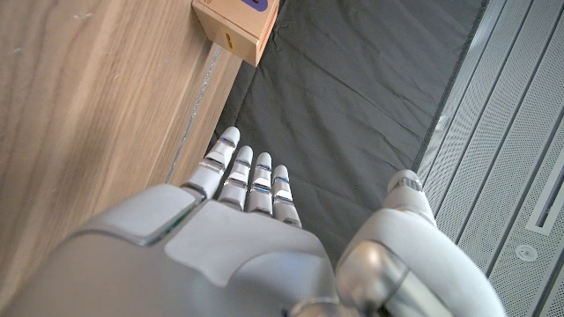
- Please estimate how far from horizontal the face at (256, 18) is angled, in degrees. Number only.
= 88
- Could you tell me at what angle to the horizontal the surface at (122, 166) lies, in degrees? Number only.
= 0
